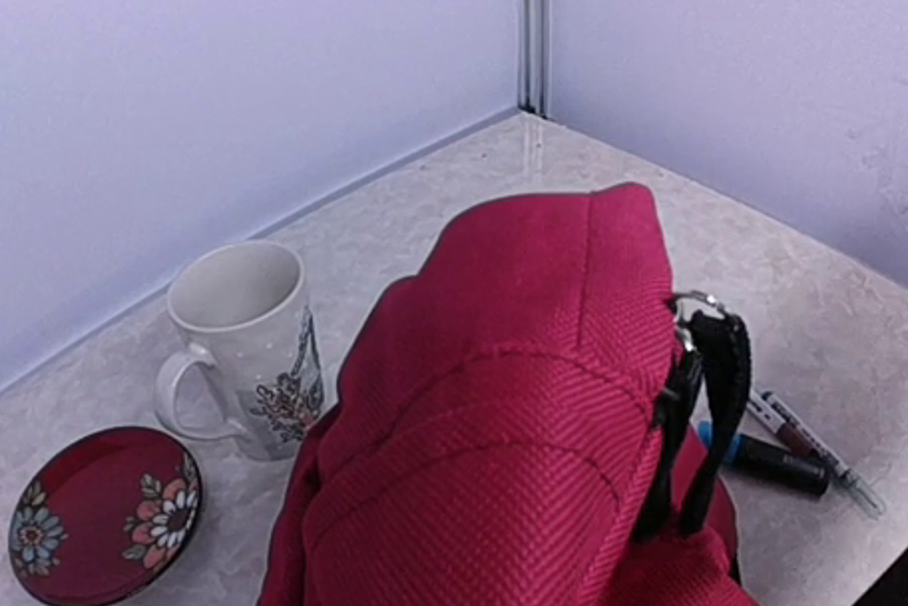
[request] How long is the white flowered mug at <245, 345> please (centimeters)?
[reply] The real-world length of the white flowered mug at <245, 345> comes to approximately 14.4 cm.
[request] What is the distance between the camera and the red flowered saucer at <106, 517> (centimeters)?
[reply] Measured from the camera, the red flowered saucer at <106, 517> is 46.7 cm away.
